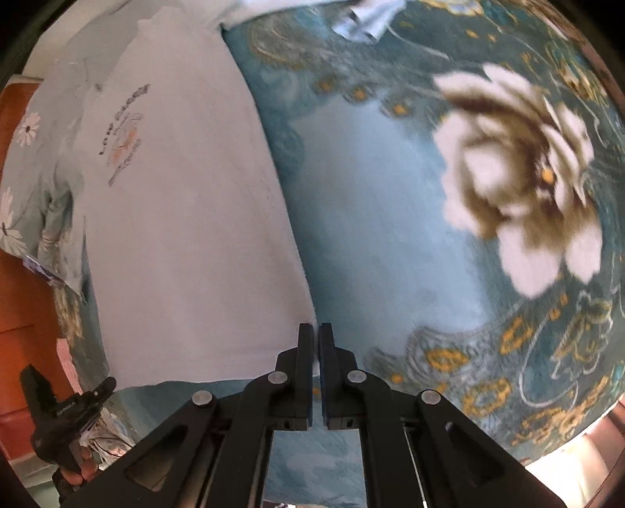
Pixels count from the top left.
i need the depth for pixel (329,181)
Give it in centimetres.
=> About 12.1 centimetres
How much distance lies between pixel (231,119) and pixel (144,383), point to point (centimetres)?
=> About 24.6 centimetres
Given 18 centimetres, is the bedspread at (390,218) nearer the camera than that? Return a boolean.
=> True
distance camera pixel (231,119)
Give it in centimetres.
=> About 13.6 centimetres
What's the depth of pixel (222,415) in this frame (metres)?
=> About 0.061 metres
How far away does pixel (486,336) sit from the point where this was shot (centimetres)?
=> About 9.1 centimetres
